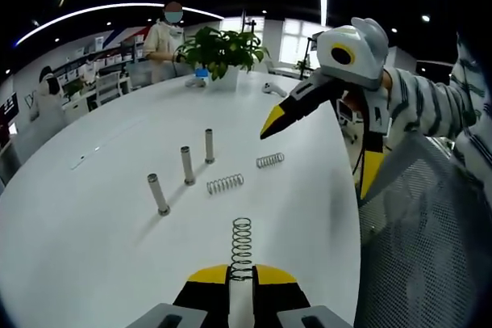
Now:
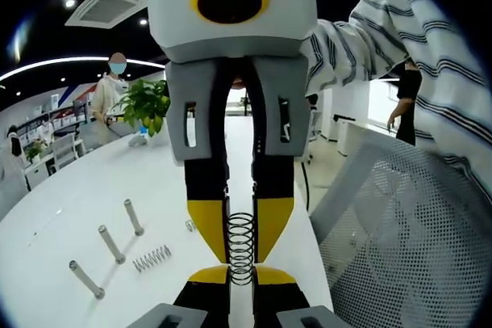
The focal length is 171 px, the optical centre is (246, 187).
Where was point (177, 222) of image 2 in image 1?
[246, 159]
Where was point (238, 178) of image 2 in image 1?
[299, 136]
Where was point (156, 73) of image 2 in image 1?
[213, 22]
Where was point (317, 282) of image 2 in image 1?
[353, 236]
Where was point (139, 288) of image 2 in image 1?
[208, 208]
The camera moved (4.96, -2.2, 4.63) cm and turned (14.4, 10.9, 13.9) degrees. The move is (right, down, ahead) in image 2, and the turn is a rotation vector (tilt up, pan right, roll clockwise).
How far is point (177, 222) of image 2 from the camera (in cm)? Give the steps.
In image 1: (246, 159)
Lens distortion: too large to triangulate
Depth ~ 25.0 cm
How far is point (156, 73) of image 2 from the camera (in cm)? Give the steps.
In image 1: (213, 22)
Lens distortion: too large to triangulate
Depth ~ 442.3 cm
